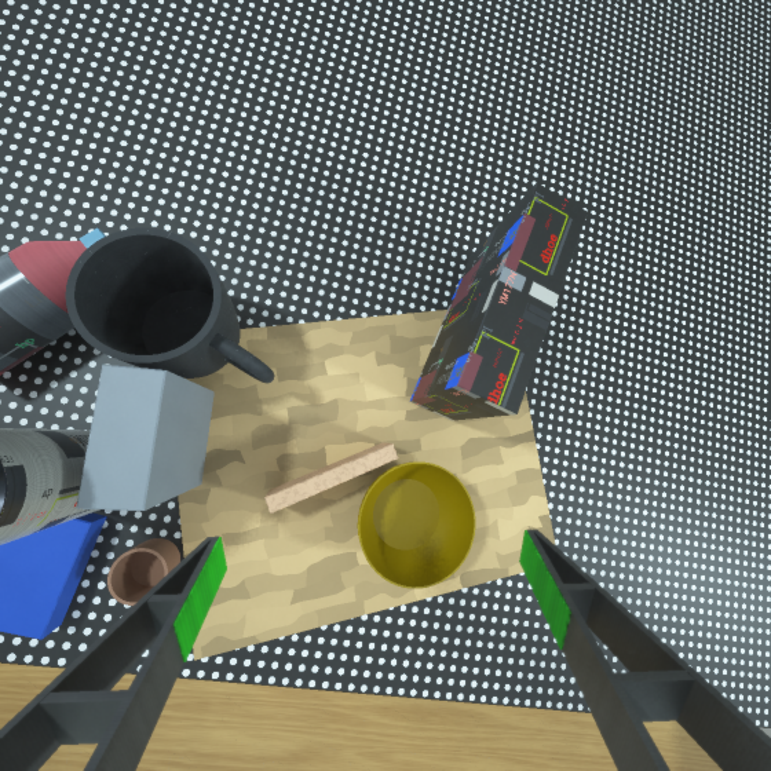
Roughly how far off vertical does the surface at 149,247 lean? roughly 0 degrees
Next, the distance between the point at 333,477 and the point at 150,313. roughly 0.183 metres
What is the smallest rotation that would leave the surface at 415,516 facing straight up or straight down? roughly 0 degrees
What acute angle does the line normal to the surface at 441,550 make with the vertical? roughly 59 degrees
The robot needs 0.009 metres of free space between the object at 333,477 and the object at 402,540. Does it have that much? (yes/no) no
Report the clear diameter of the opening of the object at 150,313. roughly 0.070 metres
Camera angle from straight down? roughly 14 degrees
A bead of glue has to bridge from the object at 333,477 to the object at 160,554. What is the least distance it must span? roughly 0.072 metres
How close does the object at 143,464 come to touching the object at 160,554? roughly 0.038 metres
